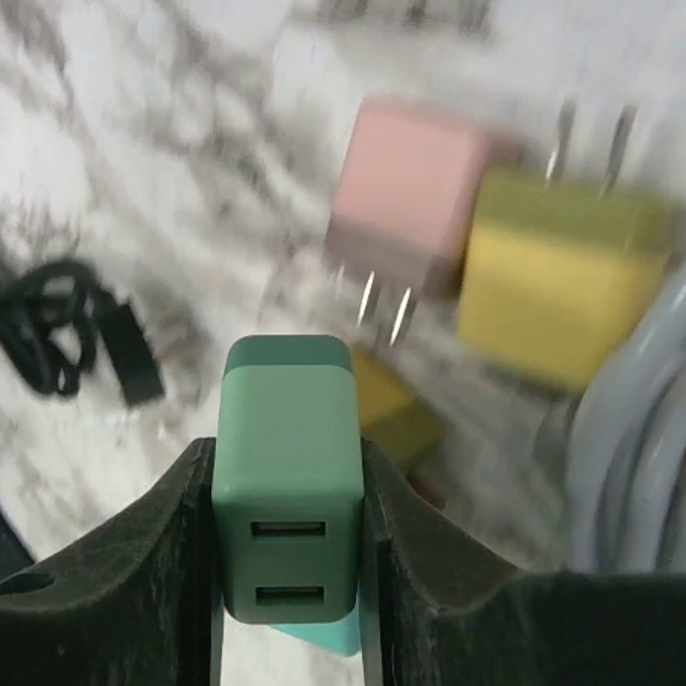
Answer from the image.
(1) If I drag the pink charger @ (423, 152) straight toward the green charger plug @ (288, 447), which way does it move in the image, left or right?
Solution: left
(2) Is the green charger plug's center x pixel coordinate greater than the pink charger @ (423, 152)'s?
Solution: no
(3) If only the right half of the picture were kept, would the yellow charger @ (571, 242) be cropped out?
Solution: no
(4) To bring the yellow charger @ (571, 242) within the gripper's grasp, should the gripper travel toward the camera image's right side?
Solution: yes
